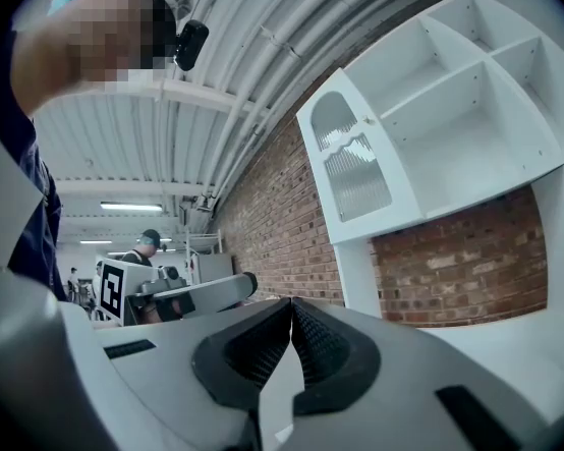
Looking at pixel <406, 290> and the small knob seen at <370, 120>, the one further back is pixel <406, 290>.
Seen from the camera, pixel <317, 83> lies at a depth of 93.3 cm.
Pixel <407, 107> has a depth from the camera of 29.1 cm.
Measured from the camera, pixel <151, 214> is 331.7 cm away.
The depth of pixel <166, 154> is 185.0 cm.
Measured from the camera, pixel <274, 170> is 141.4 cm away.
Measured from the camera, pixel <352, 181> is 45.0 cm away.
